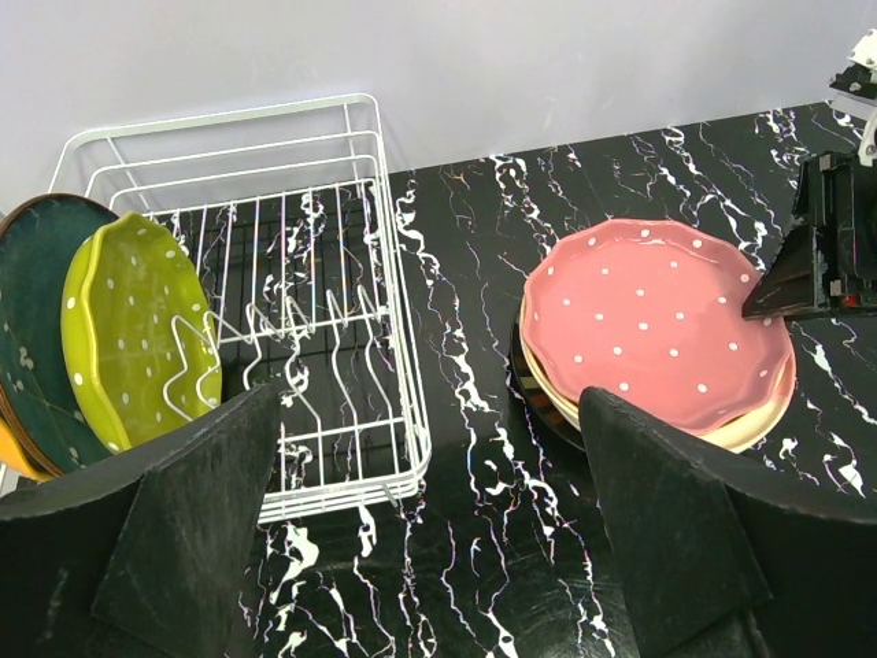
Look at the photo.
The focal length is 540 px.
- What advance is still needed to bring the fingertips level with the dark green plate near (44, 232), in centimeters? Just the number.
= 18.8
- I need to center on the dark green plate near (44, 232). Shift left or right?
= left
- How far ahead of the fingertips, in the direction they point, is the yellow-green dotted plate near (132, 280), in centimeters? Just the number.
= 19.6
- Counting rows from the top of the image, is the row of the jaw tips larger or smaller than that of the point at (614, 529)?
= smaller
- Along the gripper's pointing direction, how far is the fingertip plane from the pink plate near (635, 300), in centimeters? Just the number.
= 22.1
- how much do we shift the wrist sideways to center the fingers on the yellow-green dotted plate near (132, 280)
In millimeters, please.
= left: 224
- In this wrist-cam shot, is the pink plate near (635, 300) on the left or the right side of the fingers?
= right
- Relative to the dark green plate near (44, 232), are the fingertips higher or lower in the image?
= lower
